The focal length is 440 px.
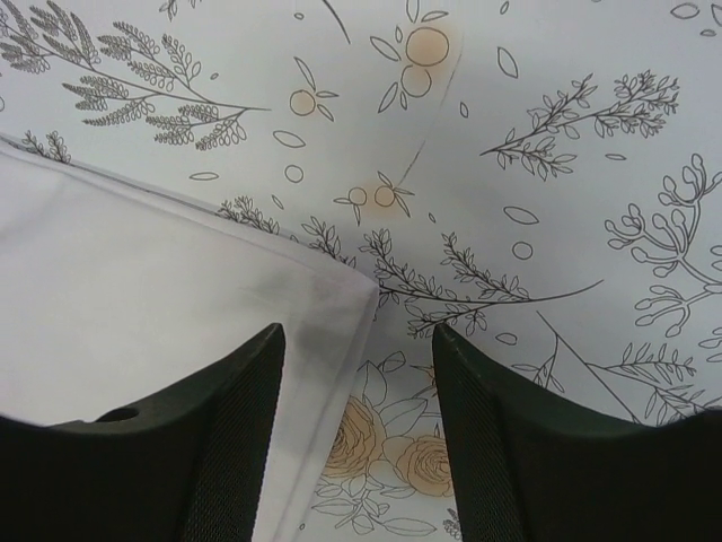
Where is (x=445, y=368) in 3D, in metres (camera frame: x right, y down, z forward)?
(0.024, 0.027, 0.130)

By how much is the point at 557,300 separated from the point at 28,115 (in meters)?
0.20

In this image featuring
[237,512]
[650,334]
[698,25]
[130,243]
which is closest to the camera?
[237,512]

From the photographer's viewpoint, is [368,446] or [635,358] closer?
[635,358]

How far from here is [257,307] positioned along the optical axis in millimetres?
163

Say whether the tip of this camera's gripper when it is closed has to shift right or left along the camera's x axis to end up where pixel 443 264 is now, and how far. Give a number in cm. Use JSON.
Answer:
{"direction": "right", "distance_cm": 2.9}

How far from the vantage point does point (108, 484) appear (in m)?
0.05

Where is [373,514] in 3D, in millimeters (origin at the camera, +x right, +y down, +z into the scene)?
(5, 95, 176)

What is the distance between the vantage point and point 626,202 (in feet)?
0.44

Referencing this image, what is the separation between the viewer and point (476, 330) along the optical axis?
0.495 feet

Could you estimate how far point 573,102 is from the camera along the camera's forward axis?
129 millimetres

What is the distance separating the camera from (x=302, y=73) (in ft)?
0.46

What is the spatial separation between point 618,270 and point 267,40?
13.3cm

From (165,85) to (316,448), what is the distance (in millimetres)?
143

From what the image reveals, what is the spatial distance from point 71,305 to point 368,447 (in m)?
0.13

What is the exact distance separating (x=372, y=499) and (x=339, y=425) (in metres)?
0.04

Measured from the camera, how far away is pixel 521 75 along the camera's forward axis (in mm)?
130

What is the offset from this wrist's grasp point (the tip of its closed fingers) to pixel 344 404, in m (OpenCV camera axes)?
(-0.005, 0.029, 0.017)

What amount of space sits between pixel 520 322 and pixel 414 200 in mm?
54

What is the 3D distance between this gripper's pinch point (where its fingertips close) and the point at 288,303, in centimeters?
2.9

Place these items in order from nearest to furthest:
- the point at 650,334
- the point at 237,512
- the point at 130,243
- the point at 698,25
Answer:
the point at 237,512, the point at 698,25, the point at 650,334, the point at 130,243

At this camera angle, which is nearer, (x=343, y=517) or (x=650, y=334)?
(x=650, y=334)

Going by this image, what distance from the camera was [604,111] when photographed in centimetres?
12.8

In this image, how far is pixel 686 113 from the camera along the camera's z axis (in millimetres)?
125

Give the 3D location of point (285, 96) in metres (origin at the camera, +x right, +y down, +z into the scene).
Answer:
(-0.025, -0.058, 0.144)

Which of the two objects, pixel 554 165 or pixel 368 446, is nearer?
pixel 554 165

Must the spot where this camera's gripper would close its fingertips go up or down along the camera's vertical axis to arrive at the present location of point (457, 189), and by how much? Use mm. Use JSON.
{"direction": "up", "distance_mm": 47}
